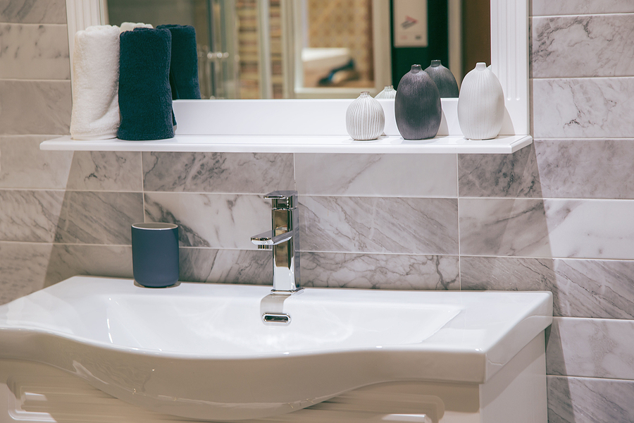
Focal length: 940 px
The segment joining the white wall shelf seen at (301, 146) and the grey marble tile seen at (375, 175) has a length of 0.17 m.
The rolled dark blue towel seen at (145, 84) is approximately 0.09 m in width.
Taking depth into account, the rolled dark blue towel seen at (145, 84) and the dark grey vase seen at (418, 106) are 0.49 m apart.
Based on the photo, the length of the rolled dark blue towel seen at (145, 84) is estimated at 0.20 m.
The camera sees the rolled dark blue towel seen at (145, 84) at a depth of 1.69 m.
